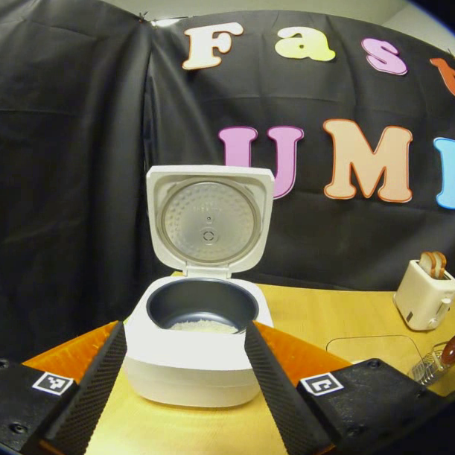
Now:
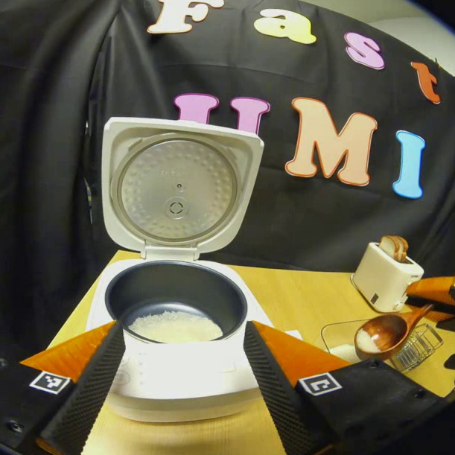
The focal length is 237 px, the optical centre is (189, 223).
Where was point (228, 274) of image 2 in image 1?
[251, 289]
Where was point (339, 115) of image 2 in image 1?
[372, 131]
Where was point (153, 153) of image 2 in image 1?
[186, 194]
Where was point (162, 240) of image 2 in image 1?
[200, 262]
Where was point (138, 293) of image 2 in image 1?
[174, 304]
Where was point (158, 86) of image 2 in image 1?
[203, 122]
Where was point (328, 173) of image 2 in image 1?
[367, 192]
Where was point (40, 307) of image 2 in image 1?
[103, 317]
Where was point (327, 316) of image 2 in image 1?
[356, 332]
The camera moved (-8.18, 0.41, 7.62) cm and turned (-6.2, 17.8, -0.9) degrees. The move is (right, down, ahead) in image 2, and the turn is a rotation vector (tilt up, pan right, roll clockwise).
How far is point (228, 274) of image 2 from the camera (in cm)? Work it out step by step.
Match in image 1: (251, 289)
Lens distortion: too large to triangulate
Depth ≈ 36.9 cm
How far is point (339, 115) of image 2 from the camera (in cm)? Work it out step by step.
Match in image 1: (372, 131)
Lens distortion: too large to triangulate
Depth ≈ 56.2 cm
